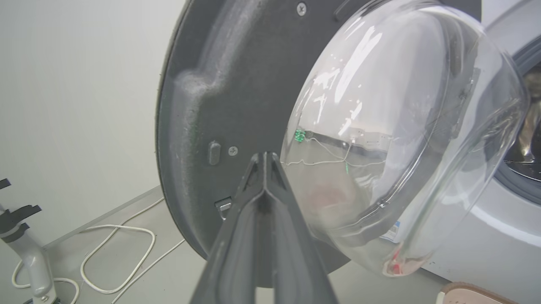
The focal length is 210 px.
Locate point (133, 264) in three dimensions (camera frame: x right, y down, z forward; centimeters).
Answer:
(-42.0, 36.9, 63.2)

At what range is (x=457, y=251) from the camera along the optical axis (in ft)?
1.555

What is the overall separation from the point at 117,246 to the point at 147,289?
20.5 cm

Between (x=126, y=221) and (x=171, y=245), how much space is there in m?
0.225

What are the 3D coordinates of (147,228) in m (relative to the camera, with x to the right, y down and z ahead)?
(-0.446, 0.304, 0.758)

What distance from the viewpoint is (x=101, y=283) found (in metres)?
0.577

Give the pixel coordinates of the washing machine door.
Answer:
[219,105]

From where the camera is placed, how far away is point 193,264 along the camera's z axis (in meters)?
0.637

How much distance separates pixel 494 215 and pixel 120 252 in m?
1.011

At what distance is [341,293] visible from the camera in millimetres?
545

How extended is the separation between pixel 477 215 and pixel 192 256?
2.504ft

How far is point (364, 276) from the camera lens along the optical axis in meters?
0.579

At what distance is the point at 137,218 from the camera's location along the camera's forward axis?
807mm

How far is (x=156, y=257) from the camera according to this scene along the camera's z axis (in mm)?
659

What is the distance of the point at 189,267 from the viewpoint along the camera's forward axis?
2.073 feet
